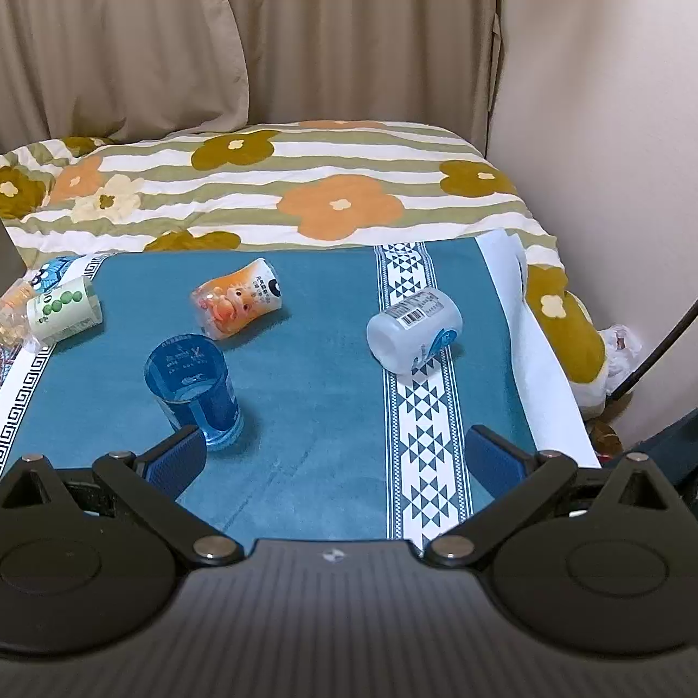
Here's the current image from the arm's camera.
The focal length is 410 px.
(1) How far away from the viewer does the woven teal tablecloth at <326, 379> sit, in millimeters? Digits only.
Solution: 385
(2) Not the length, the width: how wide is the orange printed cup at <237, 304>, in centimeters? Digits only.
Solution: 5
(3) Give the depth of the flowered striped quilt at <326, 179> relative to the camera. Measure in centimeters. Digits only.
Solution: 99
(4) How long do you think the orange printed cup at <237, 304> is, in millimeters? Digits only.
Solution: 87
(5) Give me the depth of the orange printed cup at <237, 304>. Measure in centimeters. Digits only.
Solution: 39
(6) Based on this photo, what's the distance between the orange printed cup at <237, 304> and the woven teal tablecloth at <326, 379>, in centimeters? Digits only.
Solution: 11
